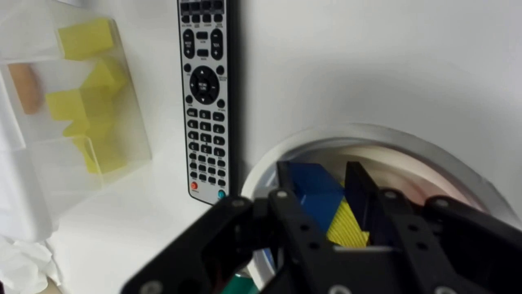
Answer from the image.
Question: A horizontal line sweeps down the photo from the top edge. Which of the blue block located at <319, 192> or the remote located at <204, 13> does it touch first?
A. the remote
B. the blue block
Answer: A.

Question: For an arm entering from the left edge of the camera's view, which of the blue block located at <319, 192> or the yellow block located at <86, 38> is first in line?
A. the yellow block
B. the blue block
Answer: A.

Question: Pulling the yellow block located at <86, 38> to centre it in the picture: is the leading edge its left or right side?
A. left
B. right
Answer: B.

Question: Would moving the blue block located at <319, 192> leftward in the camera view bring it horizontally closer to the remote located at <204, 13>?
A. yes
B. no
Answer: A.

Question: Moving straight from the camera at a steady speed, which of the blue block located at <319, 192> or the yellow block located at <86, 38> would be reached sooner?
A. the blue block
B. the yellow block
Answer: A.

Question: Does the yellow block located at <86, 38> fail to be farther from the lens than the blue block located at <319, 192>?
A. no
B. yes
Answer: A.

